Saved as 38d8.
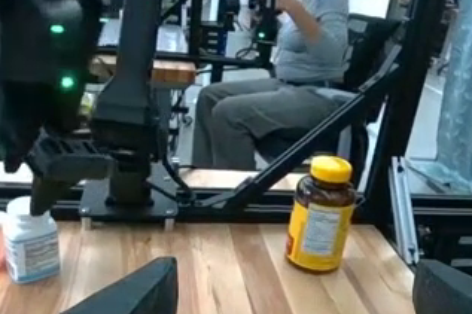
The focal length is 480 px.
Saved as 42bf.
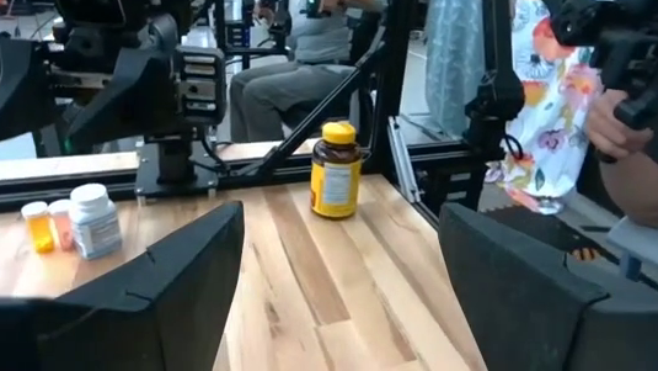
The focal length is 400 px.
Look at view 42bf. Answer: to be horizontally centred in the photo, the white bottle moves right.
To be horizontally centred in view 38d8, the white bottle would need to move right.
